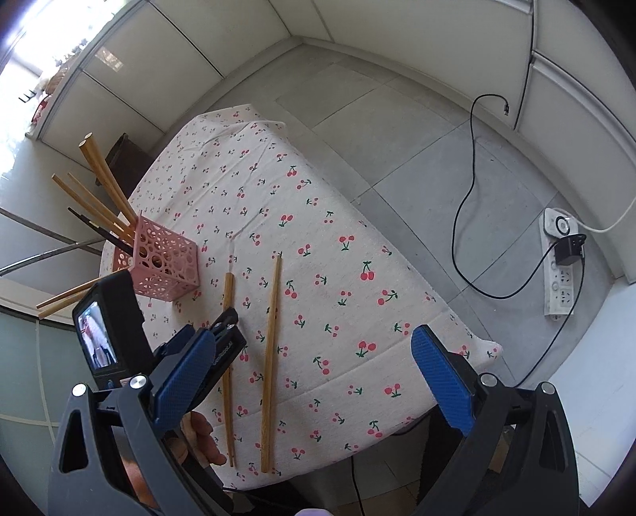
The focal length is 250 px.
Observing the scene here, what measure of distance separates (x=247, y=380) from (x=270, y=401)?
3.4 cm

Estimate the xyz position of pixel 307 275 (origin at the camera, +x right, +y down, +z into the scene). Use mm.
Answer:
(-6, 13, 236)

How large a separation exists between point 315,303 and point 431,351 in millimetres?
143

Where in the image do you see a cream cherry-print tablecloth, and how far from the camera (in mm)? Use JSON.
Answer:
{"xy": [318, 246], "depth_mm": 239}

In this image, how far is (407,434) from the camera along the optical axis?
0.385 meters

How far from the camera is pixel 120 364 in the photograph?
0.346ft

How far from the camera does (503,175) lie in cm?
40.8

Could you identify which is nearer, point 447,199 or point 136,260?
point 136,260

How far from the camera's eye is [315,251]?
9.41 inches

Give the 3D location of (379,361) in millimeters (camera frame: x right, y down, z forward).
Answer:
(55, 82, 188)

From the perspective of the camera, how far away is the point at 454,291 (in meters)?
0.406

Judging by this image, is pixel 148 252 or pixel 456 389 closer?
pixel 456 389

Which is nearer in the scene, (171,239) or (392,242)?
(171,239)

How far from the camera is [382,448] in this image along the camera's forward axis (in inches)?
15.42

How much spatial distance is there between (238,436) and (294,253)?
8.52 inches

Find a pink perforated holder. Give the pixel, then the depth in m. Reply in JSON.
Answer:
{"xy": [165, 264], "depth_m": 0.249}

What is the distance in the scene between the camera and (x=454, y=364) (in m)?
0.075

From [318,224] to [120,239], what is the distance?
0.250m

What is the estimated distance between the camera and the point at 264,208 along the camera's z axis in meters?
0.281
